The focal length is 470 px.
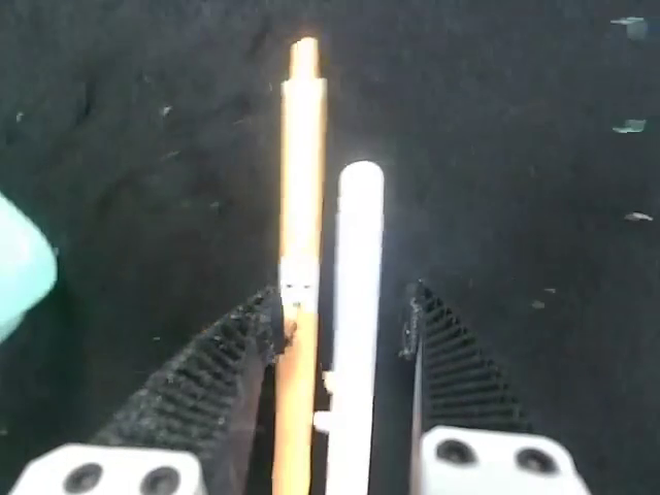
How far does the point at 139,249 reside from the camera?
0.467 ft

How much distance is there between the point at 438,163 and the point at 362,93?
0.033 meters

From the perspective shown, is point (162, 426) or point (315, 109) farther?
point (315, 109)

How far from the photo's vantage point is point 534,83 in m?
0.156

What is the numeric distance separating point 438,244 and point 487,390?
6.6 centimetres

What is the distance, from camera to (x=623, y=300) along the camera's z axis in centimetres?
16.0

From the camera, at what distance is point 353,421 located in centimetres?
14.4

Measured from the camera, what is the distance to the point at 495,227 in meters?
0.155

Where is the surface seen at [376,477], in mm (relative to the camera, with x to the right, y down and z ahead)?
(17, 76, 151)

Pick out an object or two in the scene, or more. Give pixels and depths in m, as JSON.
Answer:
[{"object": "yellow pen", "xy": [301, 175], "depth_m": 0.144}, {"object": "white pen", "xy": [358, 259], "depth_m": 0.145}]

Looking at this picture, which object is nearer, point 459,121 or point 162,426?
point 162,426

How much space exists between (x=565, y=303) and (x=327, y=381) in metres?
0.084

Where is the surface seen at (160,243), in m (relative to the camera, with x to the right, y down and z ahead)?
(-0.050, 0.001, 0.143)

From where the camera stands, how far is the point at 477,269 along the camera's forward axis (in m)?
0.155

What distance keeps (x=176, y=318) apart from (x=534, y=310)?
11.6cm

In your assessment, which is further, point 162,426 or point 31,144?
point 31,144

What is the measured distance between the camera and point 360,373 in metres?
0.145

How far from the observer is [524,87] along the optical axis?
15.5cm
